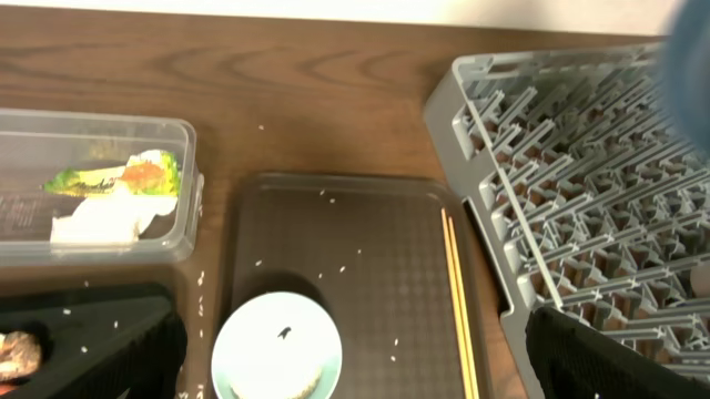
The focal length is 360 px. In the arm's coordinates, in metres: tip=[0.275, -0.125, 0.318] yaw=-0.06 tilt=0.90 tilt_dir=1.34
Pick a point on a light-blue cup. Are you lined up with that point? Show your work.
Light-blue cup: at (277, 310)
Where the gripper would land if lowered vertically: (291, 353)
Gap right in the picture ≈ -0.018 m
Gap up in the picture ≈ 0.041 m
Picture right, in the arm's axes = (cos(yaw), sin(yaw)) = (cos(-0.06), sin(-0.06)) = (0.998, -0.060)
Picture up, in the arm's axes = (-sin(yaw), cos(yaw)) = (0.060, 0.998)
Move = gap right × picture right + gap up × picture up = -0.018 × (0.998, -0.060) + 0.041 × (0.060, 0.998) = (-0.016, 0.042) m
New position = tip + move = (0.275, -0.125) + (-0.016, 0.042) = (0.259, -0.083) m
Length of the move = √((-0.016)² + 0.042²) = 0.045 m
Lined up (within 0.02 m)? 0.045 ≥ 0.02, so no
